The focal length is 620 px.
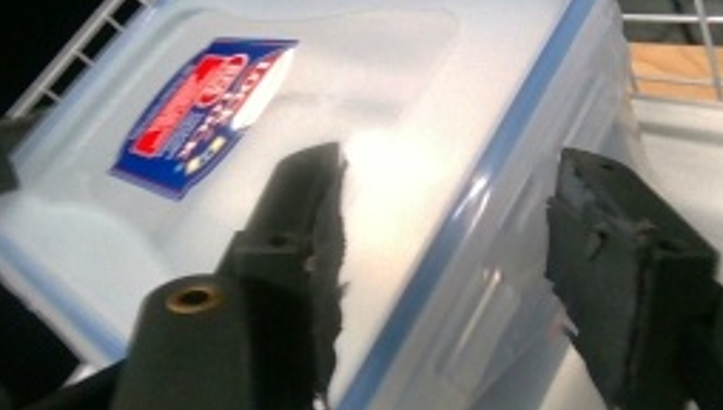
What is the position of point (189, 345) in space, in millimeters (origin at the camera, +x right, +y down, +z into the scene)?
(-17, 14, 63)

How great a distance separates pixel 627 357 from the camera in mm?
80

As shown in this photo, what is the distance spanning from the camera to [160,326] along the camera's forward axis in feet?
0.218

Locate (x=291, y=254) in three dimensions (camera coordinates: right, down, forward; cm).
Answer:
(-0.8, 0.6, 7.5)

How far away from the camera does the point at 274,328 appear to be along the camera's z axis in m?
0.078

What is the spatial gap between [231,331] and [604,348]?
0.172 ft

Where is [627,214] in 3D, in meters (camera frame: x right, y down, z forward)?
(0.036, 0.001, 0.082)

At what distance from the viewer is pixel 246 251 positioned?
0.249 feet

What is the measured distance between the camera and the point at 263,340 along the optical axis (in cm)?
7.8

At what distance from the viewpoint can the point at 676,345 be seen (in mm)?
78

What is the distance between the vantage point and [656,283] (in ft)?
0.243

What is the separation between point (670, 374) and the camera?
0.260ft

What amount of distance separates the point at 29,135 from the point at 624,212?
0.244 meters

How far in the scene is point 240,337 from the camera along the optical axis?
0.064 m
